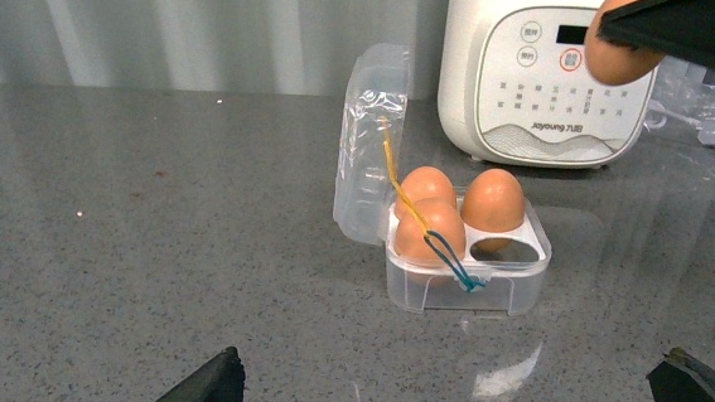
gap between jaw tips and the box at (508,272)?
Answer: 0.200 m
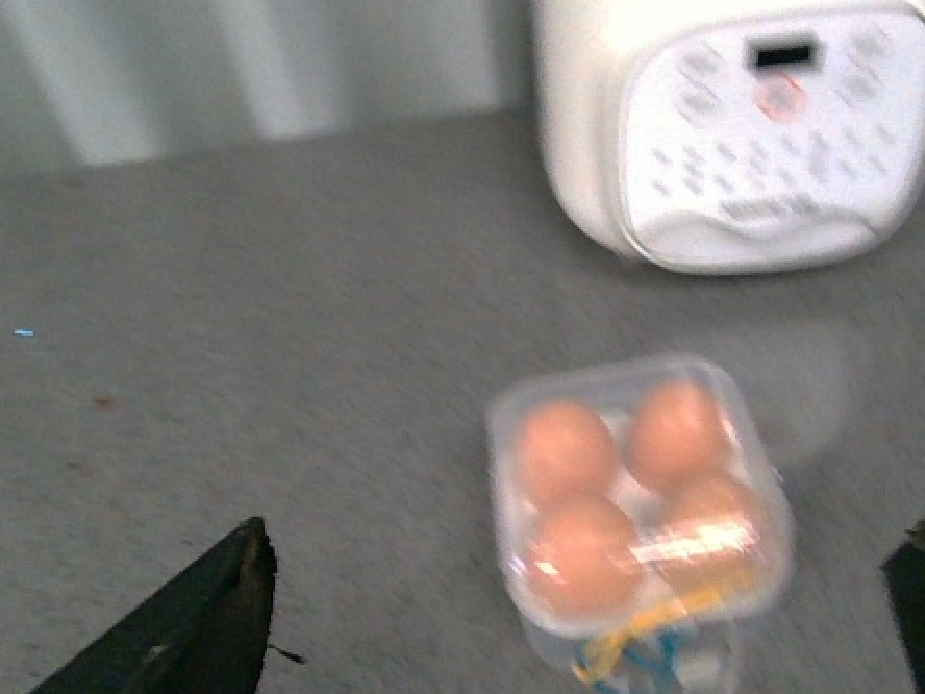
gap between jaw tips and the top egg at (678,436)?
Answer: 0.221 m
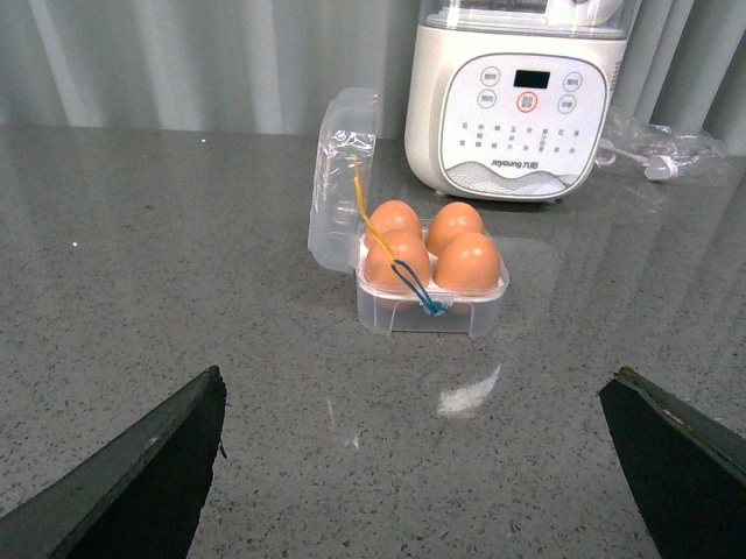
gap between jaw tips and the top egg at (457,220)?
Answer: 0.245 m
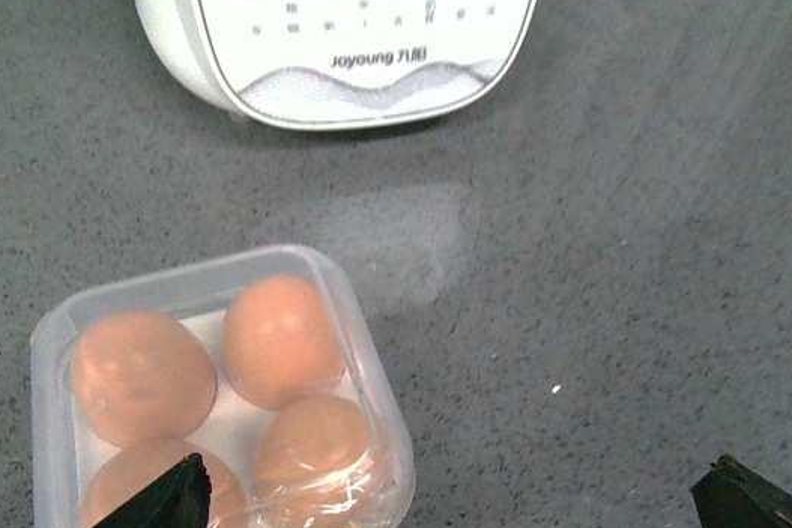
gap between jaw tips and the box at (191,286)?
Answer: 0.123 m
